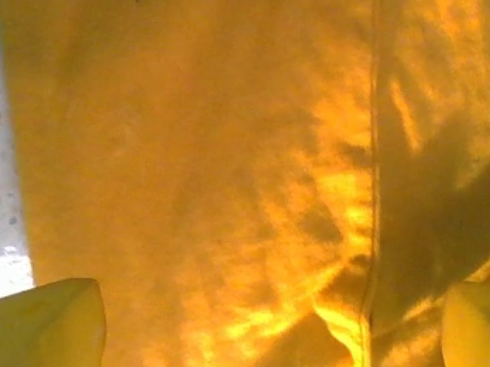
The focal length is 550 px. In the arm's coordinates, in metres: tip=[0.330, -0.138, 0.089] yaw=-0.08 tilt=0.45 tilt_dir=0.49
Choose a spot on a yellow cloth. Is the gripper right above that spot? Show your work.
Yellow cloth: pixel (315, 7)
Where the gripper would land: (174, 170)
Error right in the picture ≈ 0.043 m
Error up in the picture ≈ 0.047 m
Picture right, in the arm's axes = (cos(yaw), sin(yaw)) = (cos(-0.08), sin(-0.08)) = (0.997, -0.080)
Picture up, in the arm's axes = (-sin(yaw), cos(yaw)) = (0.080, 0.997)
Move = error right · picture right + error up · picture up = 0.043 · (0.997, -0.080) + 0.047 · (0.080, 0.997) = (0.047, 0.043) m
Target = tip + move = (0.330, -0.138) + (0.047, 0.043) = (0.377, -0.095) m
Length of the move = √(0.047² + 0.043²) = 0.064 m
Lined up (within 0.02 m)? 0.064 ≥ 0.02, so no
